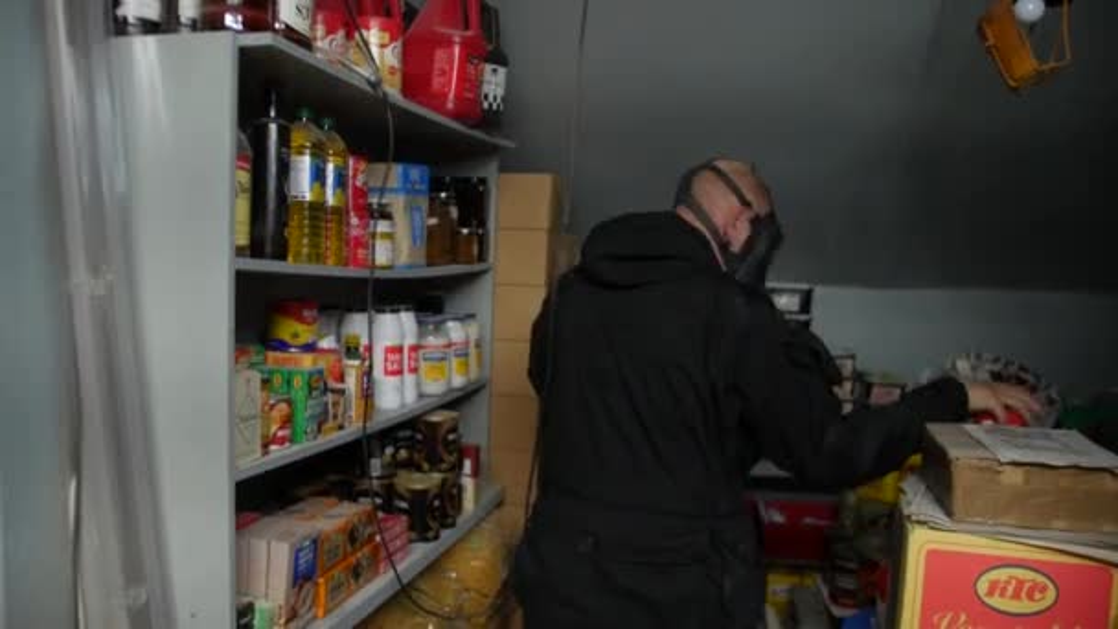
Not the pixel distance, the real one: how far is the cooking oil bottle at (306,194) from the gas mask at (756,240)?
approximately 0.90 m

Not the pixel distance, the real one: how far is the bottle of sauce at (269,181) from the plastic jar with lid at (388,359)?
approximately 0.53 m

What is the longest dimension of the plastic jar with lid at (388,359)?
approximately 0.21 m

